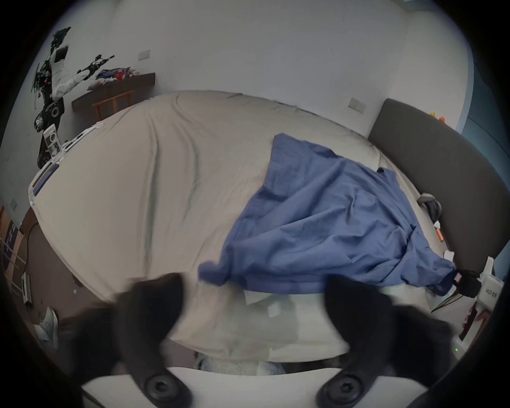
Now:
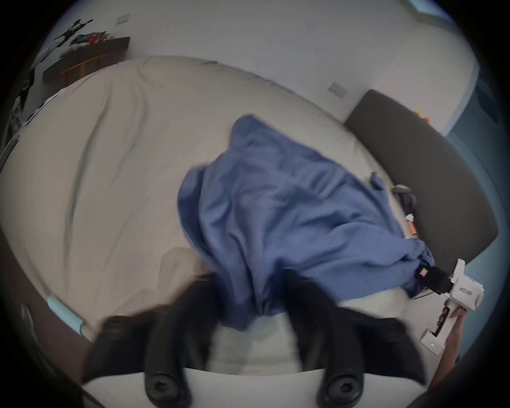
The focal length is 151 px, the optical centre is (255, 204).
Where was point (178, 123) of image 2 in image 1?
[229, 164]
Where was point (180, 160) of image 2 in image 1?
[238, 197]
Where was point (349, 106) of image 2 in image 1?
[370, 119]
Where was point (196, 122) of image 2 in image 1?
[242, 162]
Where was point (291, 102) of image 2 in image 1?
[316, 127]
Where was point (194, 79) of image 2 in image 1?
[227, 115]
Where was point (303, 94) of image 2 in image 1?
[325, 114]
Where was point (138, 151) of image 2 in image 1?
[202, 189]
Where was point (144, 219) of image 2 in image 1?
[218, 242]
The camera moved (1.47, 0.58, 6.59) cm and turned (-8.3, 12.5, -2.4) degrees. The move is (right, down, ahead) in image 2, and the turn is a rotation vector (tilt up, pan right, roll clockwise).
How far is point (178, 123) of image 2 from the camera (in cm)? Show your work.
Same point in image 1: (229, 164)
Lens distortion: too large to triangulate
Estimated depth ≈ 21.9 cm
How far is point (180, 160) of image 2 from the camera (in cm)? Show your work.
Same point in image 1: (238, 197)
Lens distortion: too large to triangulate
Estimated depth ≈ 17.7 cm
